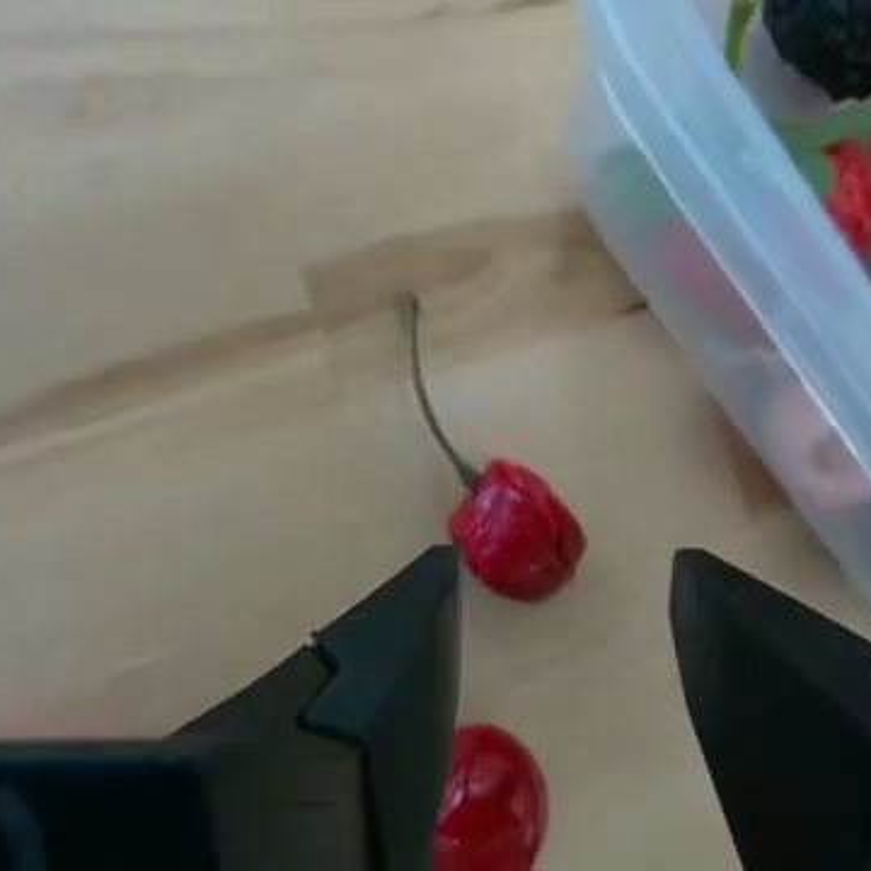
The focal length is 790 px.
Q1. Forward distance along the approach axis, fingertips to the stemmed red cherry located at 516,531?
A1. 21 mm.

